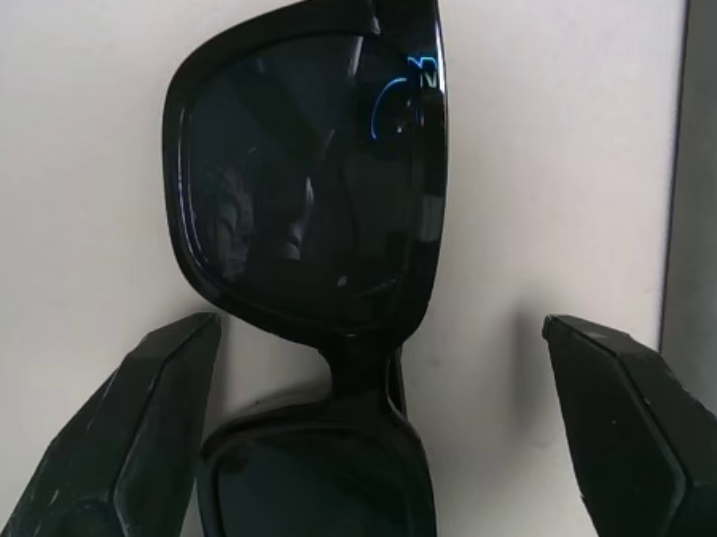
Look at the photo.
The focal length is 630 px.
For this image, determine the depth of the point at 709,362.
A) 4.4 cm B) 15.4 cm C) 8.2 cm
B
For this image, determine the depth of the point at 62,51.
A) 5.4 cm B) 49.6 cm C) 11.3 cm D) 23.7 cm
C
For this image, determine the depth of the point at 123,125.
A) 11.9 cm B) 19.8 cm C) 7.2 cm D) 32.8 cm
A
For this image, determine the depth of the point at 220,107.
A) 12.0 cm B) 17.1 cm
A
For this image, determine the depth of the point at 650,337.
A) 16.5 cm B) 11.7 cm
A
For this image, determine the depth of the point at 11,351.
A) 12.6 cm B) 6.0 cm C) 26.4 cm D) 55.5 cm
A
